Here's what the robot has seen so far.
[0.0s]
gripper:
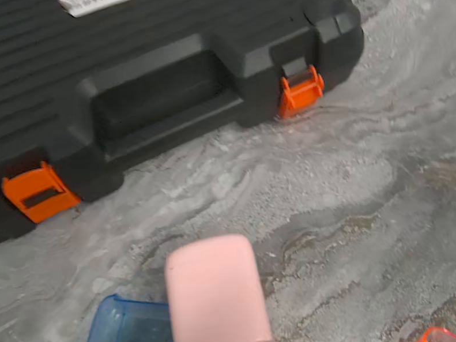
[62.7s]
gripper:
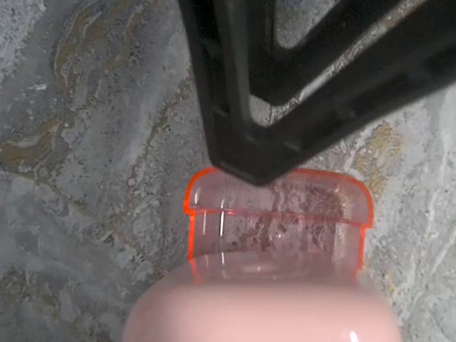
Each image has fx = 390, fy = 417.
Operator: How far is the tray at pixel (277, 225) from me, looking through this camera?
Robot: Approximately 14.0 cm.
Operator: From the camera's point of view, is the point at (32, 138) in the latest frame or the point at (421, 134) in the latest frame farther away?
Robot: The point at (32, 138) in the latest frame.
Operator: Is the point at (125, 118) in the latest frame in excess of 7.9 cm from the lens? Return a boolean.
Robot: True
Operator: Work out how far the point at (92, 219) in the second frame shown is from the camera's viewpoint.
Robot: Approximately 15.5 cm.
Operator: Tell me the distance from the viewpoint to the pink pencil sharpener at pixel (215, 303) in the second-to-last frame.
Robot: Approximately 21.2 cm.
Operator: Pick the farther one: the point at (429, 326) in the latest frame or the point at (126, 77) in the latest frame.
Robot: The point at (126, 77) in the latest frame.
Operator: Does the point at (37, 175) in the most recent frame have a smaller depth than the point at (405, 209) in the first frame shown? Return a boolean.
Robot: True
